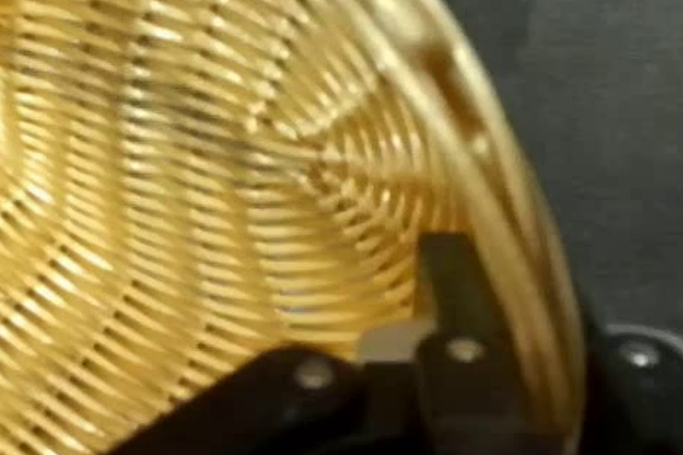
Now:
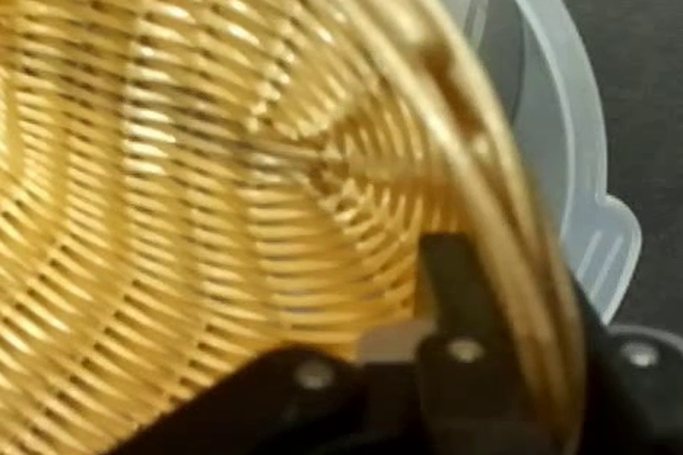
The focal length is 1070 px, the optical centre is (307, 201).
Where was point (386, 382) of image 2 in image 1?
on the gripper
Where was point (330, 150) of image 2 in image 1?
moved
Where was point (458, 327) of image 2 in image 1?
on the gripper
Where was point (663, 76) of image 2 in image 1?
[564, 160]
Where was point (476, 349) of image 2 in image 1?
on the gripper
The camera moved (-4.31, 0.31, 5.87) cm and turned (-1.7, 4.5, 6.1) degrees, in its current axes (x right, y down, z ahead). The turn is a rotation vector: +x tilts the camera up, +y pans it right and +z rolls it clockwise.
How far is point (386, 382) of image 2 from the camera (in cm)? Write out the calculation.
Match in image 1: it moves with the camera, so can't triangulate
Depth by eye ≈ 12.8 cm
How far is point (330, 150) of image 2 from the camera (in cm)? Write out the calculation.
Match in image 1: it moved, so can't triangulate
Depth by eye ≈ 20.7 cm
